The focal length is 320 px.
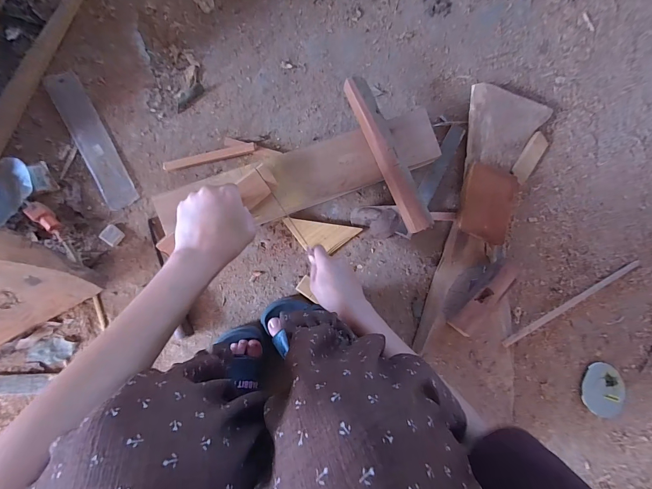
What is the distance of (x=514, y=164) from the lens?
2.210 ft

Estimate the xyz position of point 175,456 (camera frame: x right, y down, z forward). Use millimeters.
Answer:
(-75, 107, 161)

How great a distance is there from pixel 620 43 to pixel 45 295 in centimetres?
129.0

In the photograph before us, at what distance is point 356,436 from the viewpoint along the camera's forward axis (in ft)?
0.502

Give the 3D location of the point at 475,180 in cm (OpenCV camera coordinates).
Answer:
(29.1, -12.3, 61.5)

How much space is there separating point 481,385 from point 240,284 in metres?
0.520

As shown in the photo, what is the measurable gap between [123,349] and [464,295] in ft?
1.915

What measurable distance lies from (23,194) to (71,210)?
0.222 ft

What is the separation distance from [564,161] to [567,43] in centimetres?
28.2

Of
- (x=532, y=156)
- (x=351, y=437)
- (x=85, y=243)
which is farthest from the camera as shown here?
(x=532, y=156)

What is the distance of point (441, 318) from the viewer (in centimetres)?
62.9

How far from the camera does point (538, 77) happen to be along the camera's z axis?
72.0 centimetres

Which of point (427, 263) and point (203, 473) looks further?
point (427, 263)

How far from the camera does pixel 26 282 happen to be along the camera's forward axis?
0.470 metres

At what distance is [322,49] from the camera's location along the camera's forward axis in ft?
2.221

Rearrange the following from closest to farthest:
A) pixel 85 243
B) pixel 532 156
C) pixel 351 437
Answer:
pixel 351 437, pixel 85 243, pixel 532 156

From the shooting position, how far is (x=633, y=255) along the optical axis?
0.715 meters

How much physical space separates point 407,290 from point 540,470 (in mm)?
409

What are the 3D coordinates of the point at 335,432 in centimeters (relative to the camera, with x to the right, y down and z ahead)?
(0.5, 9.2, 15.5)

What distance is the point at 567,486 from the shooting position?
236 millimetres

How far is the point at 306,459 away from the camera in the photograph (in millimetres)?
153

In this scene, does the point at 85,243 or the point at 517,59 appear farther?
the point at 517,59
